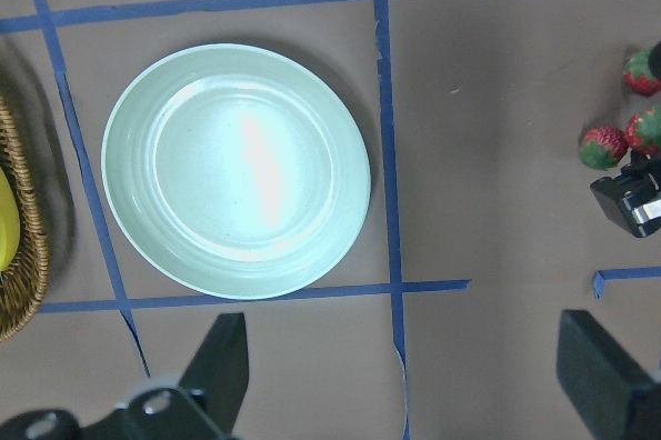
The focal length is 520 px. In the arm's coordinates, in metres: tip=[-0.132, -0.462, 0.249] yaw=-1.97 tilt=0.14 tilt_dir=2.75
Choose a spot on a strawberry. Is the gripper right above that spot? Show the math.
Strawberry: at (603, 148)
Going straight down, the gripper lands at: (385, 136)
Gap right in the image ≈ 0.153 m
Gap up in the image ≈ -0.004 m
Image right, in the arm's axes = (cos(yaw), sin(yaw)) = (cos(-1.97), sin(-1.97)) = (-0.389, -0.921)
Image up, in the arm's axes = (-sin(yaw), cos(yaw)) = (0.921, -0.389)
Move = gap right × image right + gap up × image up = 0.153 × (-0.389, -0.921) + (-0.004) × (0.921, -0.389) = (-0.063, -0.139) m
Goal = tip + move = (-0.132, -0.462) + (-0.063, -0.139) = (-0.195, -0.601) m
Distance to move = √((-0.063)² + (-0.139)²) = 0.153 m
Lined up (within 0.02 m)? 0.153 ≥ 0.02, so no
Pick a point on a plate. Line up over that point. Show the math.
Plate: at (236, 170)
Going straight down, the gripper lands at: (385, 136)
Gap right in the image ≈ -0.115 m
Gap up in the image ≈ -0.023 m
Image right, in the arm's axes = (cos(yaw), sin(yaw)) = (cos(-1.97), sin(-1.97)) = (-0.389, -0.921)
Image up, in the arm's axes = (-sin(yaw), cos(yaw)) = (0.921, -0.389)
Move = gap right × image right + gap up × image up = -0.115 × (-0.389, -0.921) + (-0.023) × (0.921, -0.389) = (0.024, 0.115) m
Goal = tip + move = (-0.132, -0.462) + (0.024, 0.115) = (-0.108, -0.347) m
Distance to move = √(0.024² + 0.115²) = 0.117 m
Lined up already (within 0.02 m)? 0.117 ≥ 0.02, so no
